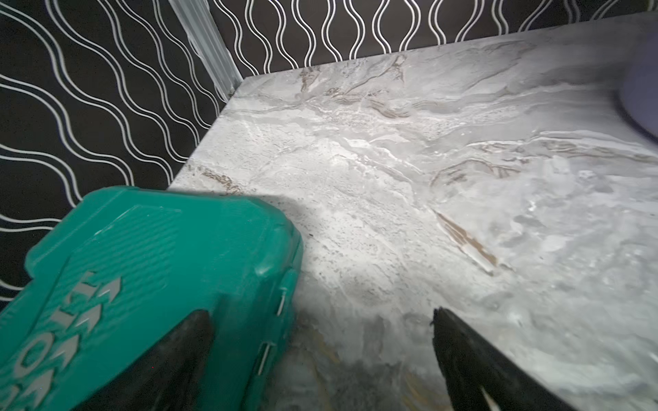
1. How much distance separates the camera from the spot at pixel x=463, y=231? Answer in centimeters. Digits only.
15.9
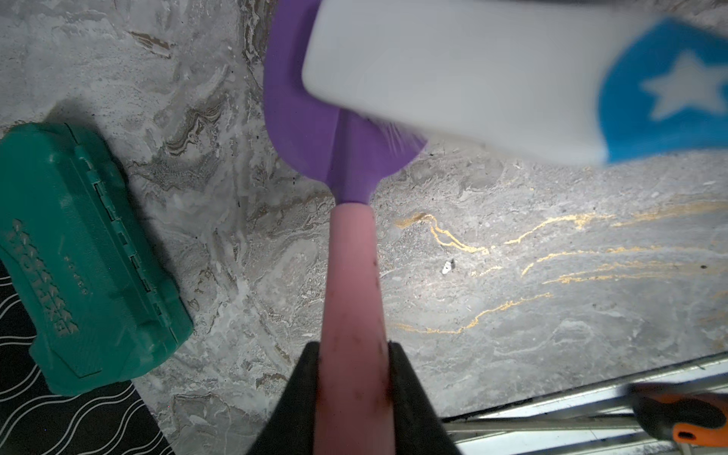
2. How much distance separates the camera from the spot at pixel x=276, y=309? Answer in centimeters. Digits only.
25.6
